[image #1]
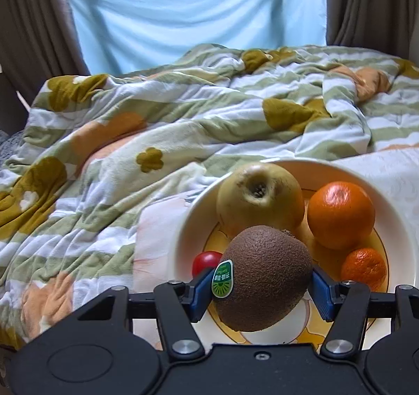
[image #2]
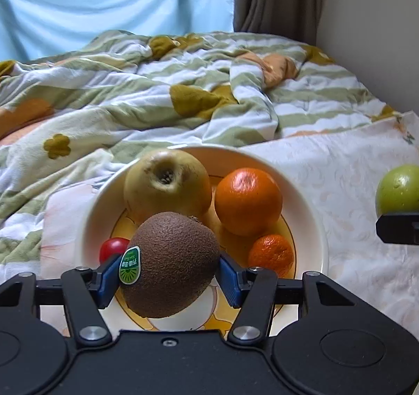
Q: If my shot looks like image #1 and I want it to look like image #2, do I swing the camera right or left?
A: right
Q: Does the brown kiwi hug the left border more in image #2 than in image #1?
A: yes
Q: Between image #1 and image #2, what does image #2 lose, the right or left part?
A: left
